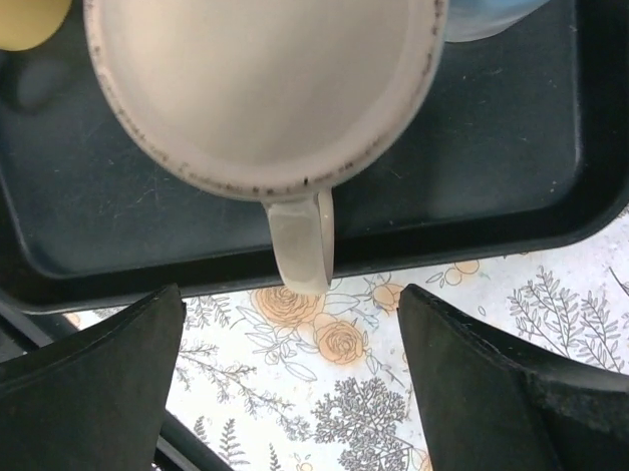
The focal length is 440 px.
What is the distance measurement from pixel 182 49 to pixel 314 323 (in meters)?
0.186

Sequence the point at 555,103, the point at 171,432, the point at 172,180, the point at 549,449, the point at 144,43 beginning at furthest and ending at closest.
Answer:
the point at 171,432, the point at 172,180, the point at 555,103, the point at 144,43, the point at 549,449

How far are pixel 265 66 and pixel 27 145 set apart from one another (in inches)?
8.54

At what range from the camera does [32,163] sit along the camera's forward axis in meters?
0.241

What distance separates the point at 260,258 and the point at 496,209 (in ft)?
0.410

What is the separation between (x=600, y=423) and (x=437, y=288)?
0.190 m

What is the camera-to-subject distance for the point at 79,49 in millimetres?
225

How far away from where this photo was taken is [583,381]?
6.6 cm

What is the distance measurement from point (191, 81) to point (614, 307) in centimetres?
24.3

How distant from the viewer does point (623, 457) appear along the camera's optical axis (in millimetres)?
53

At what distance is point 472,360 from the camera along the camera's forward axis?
0.290 ft

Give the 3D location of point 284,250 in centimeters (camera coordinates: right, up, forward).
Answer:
(-1.1, -0.5, 15.2)

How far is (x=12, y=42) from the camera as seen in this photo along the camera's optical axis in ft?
0.705

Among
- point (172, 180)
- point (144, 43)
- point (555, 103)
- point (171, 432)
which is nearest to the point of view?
point (144, 43)

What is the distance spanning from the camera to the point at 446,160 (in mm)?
222

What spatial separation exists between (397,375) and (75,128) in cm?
23.0

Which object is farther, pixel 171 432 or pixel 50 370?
pixel 171 432

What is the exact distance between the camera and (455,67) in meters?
0.213

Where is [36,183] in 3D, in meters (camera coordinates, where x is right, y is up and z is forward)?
(-0.162, 0.030, 0.243)

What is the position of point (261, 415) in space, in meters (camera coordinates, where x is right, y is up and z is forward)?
(-0.033, -0.112, 0.266)

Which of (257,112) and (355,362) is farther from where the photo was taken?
(355,362)

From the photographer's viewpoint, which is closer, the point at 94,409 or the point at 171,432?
the point at 94,409

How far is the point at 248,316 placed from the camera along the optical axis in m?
0.252
